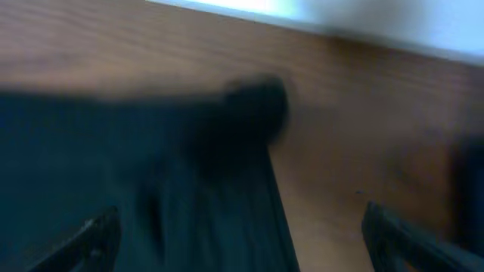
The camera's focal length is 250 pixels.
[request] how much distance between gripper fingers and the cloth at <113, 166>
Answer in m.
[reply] Close to 0.125m.
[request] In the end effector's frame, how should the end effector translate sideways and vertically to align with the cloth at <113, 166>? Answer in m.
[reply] Go 0.093m left and 0.024m down.
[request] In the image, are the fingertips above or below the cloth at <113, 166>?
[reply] In the image, the fingertips are below the cloth at <113, 166>.
